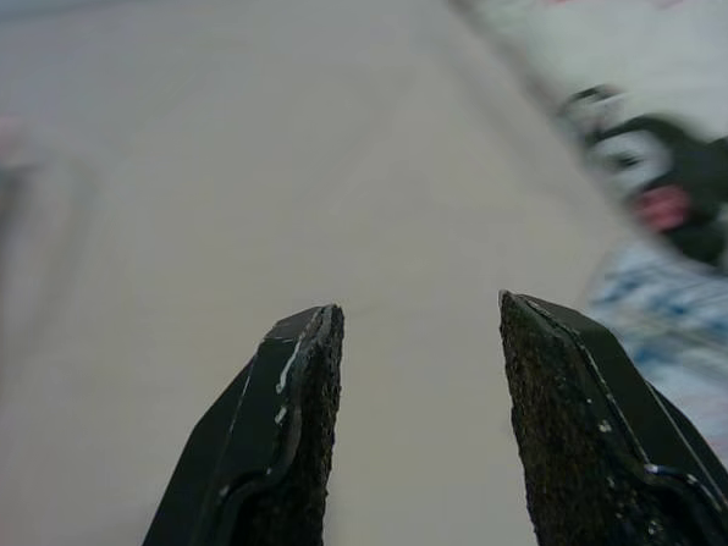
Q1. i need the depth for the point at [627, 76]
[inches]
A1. Around 18.4 inches.

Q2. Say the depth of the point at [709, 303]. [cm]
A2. The camera is 36.4 centimetres from the point at [709, 303].

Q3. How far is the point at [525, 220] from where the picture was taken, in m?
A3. Its depth is about 0.426 metres.

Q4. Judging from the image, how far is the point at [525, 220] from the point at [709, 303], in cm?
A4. It's about 15.0 centimetres.

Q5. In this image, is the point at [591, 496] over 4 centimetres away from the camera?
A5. Yes

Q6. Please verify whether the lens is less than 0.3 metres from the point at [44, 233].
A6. No

